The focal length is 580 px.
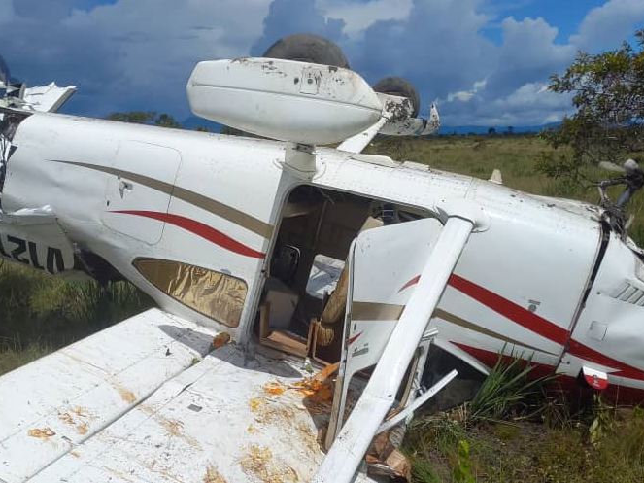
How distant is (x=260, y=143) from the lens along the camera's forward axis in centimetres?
480

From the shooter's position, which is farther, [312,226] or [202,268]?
[312,226]

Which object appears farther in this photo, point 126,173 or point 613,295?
point 126,173

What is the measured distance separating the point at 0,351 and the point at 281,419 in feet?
11.4

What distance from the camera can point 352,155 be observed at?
470cm

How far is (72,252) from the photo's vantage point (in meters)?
5.12

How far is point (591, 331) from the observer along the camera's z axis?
380 centimetres

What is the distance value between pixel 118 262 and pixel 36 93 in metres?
3.26

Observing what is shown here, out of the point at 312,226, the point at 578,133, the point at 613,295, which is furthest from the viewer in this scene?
the point at 578,133

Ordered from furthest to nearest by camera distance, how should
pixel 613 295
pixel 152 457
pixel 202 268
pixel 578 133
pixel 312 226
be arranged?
1. pixel 578 133
2. pixel 312 226
3. pixel 202 268
4. pixel 613 295
5. pixel 152 457

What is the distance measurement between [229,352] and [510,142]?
3687cm

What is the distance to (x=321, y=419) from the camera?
3.74 meters

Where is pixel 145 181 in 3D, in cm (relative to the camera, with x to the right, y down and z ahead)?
(-146, -50, 479)

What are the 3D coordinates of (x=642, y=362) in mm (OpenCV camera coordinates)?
(2067, 777, 3812)

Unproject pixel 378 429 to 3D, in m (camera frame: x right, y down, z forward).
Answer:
(0.22, 0.73, 2.28)

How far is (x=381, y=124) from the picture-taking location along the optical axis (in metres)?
6.40

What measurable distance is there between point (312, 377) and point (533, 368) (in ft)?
5.03

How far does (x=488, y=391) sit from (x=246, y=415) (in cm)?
172

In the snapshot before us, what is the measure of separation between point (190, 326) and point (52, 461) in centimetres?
183

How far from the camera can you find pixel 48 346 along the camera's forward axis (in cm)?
574

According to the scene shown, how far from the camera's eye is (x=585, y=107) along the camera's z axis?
23.1ft

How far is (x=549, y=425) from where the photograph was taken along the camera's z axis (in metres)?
4.26
